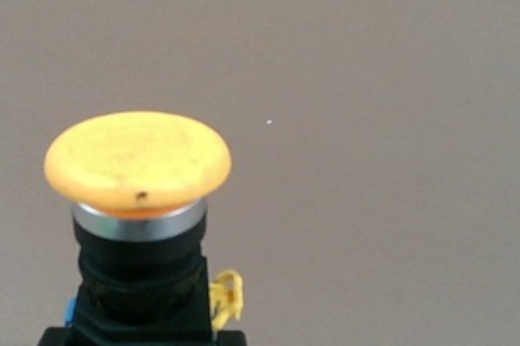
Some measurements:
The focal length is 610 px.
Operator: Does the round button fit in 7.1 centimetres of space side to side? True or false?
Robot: true
